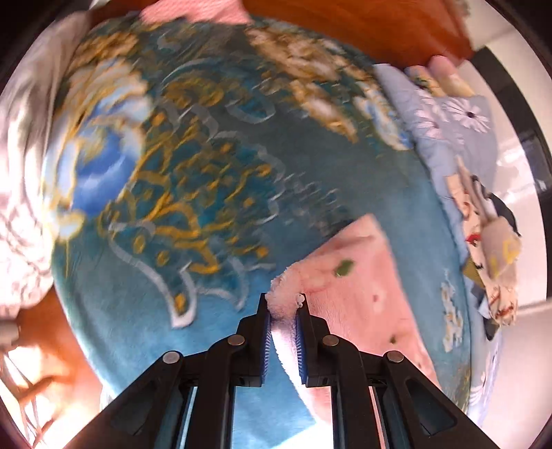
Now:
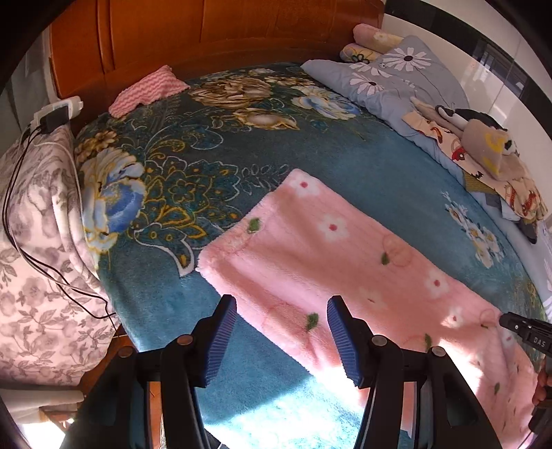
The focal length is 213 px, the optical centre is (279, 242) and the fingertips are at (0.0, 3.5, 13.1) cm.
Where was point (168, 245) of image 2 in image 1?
[159, 271]
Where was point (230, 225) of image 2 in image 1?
[255, 267]
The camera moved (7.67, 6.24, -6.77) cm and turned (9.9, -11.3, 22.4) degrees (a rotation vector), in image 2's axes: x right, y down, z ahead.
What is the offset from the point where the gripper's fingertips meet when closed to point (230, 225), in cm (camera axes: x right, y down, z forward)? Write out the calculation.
In image 1: (255, 267)
Lens distortion: small
With the camera's turn undone = (255, 267) rotated by (-9.9, 11.3, -22.4) degrees = (315, 304)
Parallax in x = 315 - 230 = 85 px
Pixels from centre = 315 - 279 = 36 px
Depth = (focal length * move right - pixels from centre * move ahead) / parallax = (213 * 7.67 - 36 * (-6.77)) / 85 = (1633.71 - (-243.72)) / 85 = 1877.43 / 85 = 22.1 cm
Right of the camera: about -5.2 cm
Down from the camera: about -1.9 cm
Offset = (right, down, depth) - fingertips = (-5.2, -1.9, 22.1) - (0.0, 3.5, 13.1) = (-5.2, -5.4, 9.0) cm
Between the fingers? no
